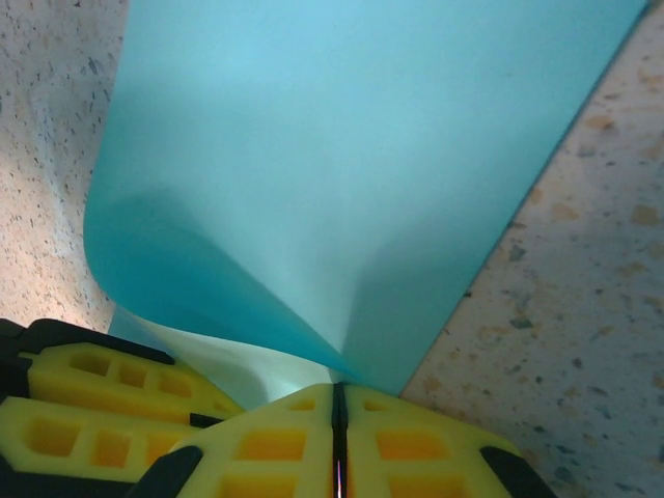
Tell me the distance from the viewpoint to the paper at (342, 156). Use m. Return JSON.
=> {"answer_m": 0.076}
Find the depth of point (197, 138). Use m. Return JSON.
=> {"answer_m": 0.098}
Tell me if point (122, 120) is beyond 0.17 m from the camera. Return JSON.
=> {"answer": false}
What's farther from the viewpoint: point (67, 43) or point (337, 147)? Return JSON.
=> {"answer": "point (67, 43)"}
Judging from the image, how far is point (120, 240) from point (526, 450)? Use m. Return JSON.
=> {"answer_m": 0.127}
